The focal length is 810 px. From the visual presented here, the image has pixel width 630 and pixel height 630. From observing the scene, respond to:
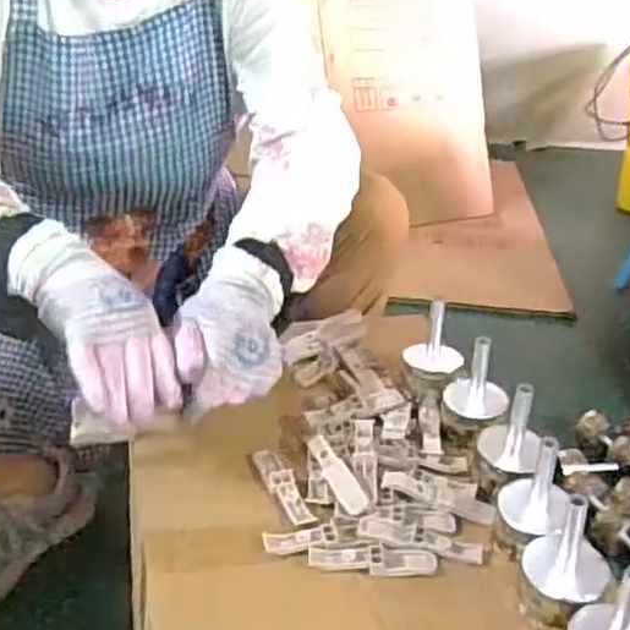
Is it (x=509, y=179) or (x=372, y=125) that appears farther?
(x=509, y=179)

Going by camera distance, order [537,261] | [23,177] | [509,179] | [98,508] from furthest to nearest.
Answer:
[509,179], [537,261], [98,508], [23,177]

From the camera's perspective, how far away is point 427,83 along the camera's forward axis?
2.281 metres

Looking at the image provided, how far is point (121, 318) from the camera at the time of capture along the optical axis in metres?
0.665

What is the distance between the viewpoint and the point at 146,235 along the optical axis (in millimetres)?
974

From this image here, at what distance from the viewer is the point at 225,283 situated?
735mm

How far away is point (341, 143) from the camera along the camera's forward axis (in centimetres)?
90.0

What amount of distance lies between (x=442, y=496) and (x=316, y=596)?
0.492 feet

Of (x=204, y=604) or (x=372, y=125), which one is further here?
(x=372, y=125)

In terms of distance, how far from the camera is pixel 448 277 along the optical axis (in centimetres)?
211.7

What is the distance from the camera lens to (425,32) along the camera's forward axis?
2299mm

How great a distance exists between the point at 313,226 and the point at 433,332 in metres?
0.159

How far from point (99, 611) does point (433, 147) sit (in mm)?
1392

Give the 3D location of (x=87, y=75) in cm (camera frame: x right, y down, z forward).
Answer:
(-23.8, -25.1, 84.7)

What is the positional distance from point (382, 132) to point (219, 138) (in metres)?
1.157

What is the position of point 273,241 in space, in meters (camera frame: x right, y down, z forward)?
(-0.040, -0.071, 0.785)

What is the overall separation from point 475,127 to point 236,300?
1606 millimetres

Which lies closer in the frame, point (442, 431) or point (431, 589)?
point (431, 589)

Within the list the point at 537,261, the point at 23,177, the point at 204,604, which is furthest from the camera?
the point at 537,261

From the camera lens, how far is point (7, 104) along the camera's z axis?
85.4 centimetres

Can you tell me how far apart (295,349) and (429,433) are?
7.46 inches

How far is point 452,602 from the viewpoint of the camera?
2.026 feet

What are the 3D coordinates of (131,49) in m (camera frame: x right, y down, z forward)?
(-0.193, -0.280, 0.853)
